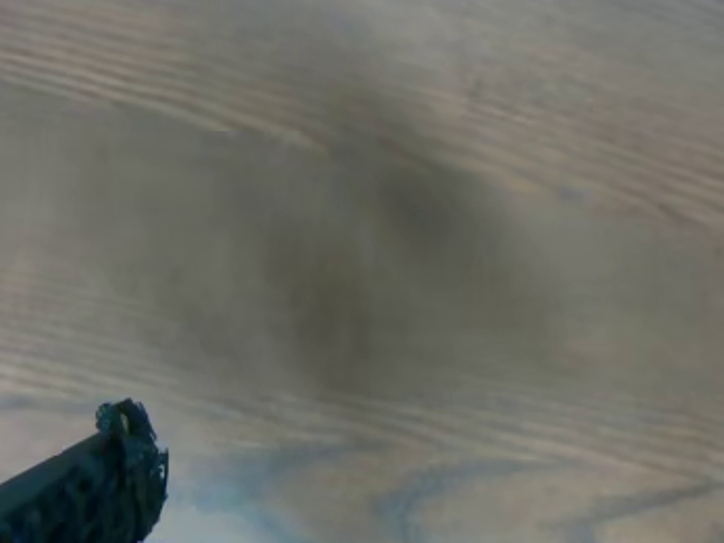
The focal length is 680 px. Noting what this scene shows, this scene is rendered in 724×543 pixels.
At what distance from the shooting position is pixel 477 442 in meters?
0.402

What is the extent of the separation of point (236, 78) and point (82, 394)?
0.726 feet

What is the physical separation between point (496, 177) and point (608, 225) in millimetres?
87

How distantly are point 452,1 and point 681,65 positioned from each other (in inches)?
7.68

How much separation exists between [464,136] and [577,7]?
16.5 cm

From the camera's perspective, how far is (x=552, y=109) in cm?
48.7

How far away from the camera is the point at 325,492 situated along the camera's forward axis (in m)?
0.388

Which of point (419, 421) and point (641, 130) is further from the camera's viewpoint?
point (641, 130)

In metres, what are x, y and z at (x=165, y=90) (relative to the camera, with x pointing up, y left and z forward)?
(0.120, 0.127, 0.463)

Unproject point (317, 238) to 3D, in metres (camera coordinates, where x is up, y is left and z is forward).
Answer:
(0.022, 0.026, 0.437)

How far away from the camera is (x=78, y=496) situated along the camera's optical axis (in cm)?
9.2

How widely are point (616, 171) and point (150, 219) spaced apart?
0.318 m

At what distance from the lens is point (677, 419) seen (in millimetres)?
415

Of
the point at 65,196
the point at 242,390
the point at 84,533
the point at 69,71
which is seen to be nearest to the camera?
the point at 84,533

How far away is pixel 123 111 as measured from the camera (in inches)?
17.93

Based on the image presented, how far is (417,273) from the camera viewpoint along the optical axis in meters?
0.435

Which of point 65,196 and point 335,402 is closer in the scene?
point 335,402

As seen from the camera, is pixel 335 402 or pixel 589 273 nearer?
pixel 335 402

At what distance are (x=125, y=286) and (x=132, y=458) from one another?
33.0 cm

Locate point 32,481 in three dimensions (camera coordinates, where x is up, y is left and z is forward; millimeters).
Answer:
(-24, 38, 86)

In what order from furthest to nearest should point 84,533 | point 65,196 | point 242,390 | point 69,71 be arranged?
point 69,71 > point 65,196 > point 242,390 > point 84,533

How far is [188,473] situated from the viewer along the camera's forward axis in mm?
387

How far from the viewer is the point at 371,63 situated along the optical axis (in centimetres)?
48.5
